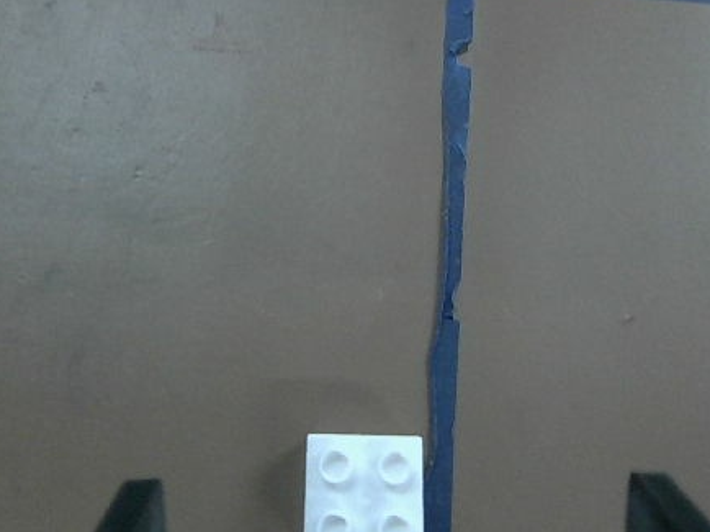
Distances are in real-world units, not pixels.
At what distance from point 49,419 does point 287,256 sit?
0.09m

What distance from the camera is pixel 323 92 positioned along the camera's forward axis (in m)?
0.26

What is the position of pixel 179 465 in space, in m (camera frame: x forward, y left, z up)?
(0.224, 0.051, -0.058)

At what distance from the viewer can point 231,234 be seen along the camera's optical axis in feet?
0.79

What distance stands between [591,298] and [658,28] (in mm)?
105

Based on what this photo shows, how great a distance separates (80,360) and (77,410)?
1.4 centimetres

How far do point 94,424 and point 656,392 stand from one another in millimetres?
171

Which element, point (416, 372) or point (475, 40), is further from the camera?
point (475, 40)

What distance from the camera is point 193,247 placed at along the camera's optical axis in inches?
9.46

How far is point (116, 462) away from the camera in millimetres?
223

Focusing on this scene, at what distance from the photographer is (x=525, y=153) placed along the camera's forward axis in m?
0.26

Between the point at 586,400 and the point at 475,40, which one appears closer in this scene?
the point at 586,400

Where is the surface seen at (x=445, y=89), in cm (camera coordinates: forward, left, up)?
(25.9, -3.1, 6.1)

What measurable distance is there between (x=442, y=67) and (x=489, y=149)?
3.4cm

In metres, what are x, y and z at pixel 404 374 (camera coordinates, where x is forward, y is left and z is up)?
(0.235, -0.015, -0.033)

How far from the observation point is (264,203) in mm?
245

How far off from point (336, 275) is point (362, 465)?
0.06m

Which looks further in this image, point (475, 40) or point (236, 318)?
point (475, 40)

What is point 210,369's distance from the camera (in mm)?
231

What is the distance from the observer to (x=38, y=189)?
24.2cm

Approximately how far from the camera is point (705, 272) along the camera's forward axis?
24.9 cm
